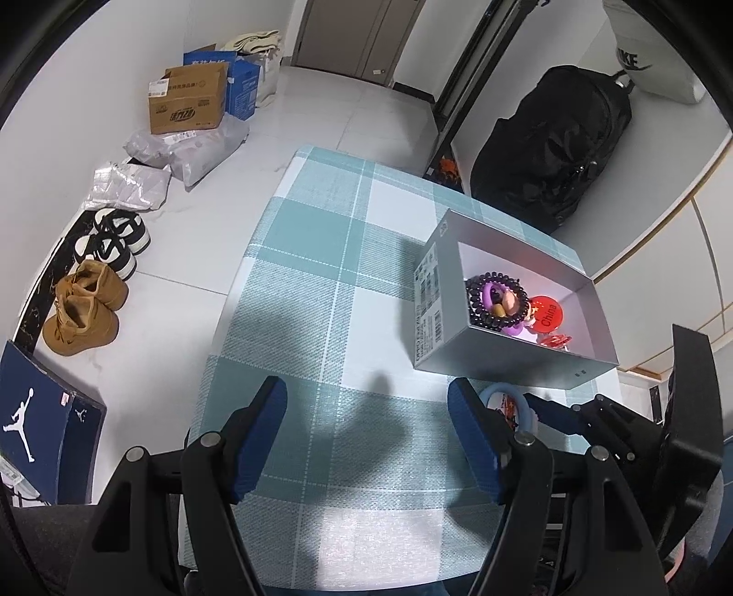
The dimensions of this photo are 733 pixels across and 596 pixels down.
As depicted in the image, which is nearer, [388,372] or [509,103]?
[388,372]

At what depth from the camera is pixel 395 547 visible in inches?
4.76

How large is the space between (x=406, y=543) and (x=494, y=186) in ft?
2.015

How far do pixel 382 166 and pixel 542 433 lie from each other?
31.9cm

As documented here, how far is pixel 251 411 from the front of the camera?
8.5 centimetres

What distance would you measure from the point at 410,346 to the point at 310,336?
68mm

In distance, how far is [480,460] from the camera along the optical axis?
0.075m

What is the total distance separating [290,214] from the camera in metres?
0.215

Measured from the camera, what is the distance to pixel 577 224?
0.447m

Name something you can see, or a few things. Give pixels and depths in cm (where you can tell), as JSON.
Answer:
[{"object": "ring", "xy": [500, 389]}, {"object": "blue shoebox", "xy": [41, 413]}, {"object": "black backpack", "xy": [559, 146], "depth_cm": 34.6}, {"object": "box", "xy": [504, 362], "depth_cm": 16.3}]

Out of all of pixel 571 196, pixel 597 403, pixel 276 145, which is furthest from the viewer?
pixel 276 145

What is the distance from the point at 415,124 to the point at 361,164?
1.549 meters

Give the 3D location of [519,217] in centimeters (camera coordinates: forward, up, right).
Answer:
(49.0, 19.4, 31.3)

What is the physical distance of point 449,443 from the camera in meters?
0.164

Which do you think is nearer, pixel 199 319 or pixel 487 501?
pixel 487 501

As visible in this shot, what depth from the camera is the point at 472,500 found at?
14.6 centimetres

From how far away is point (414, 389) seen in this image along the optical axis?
17.6cm

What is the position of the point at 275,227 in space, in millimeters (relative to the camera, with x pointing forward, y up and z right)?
(204, 66, -70)
